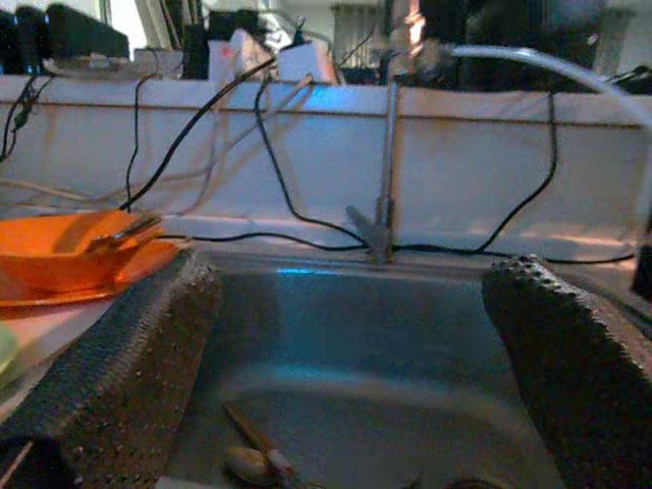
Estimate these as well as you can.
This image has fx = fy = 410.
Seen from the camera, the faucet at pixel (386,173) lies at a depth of 22.1 inches.
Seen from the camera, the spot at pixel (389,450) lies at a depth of 19.4 inches.
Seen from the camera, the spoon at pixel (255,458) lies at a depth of 18.1 inches.
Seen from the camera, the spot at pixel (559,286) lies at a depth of 3.1 inches.
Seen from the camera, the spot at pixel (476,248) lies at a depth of 24.3 inches.
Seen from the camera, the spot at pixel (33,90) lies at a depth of 23.8 inches.
